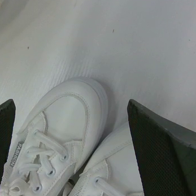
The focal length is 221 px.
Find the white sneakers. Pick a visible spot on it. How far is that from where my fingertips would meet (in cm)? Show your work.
Where the fingertips would meet: at (70, 104), depth ≈ 14.9 cm
White sneakers: at (57, 124), depth ≈ 23.0 cm
Ahead = object depth - fingertip depth = 23.0 - 14.9 = 8.1 cm
Right of the fingertips ≈ -1.4 cm
Down from the fingertips ≈ 3.2 cm
Total distance = sqrt(ahead^2 + right^2 + down^2) = sqrt(8.1^2 + (-1.4)^2 + 3.2^2) = 8.8 cm
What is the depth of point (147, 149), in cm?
10.8
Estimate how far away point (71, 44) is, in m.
0.291
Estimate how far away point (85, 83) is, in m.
0.243
